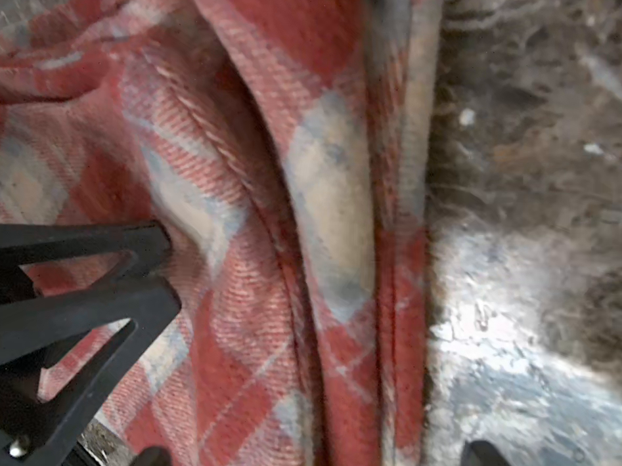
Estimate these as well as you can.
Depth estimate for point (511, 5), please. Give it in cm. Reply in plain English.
From the lens, point (511, 5) is about 9.7 cm away.
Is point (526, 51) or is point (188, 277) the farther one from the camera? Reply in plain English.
Of point (526, 51) and point (188, 277), the more remote from the camera is point (188, 277).
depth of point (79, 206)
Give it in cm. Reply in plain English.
The range from the camera to point (79, 206) is 20.3 cm.
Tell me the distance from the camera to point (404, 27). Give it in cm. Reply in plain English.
Looking through the camera, point (404, 27) is about 10.0 cm away.
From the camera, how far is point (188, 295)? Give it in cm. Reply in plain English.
The camera depth at point (188, 295) is 17.8 cm.
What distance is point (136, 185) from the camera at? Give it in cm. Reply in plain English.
The photo places point (136, 185) at a depth of 18.0 cm.
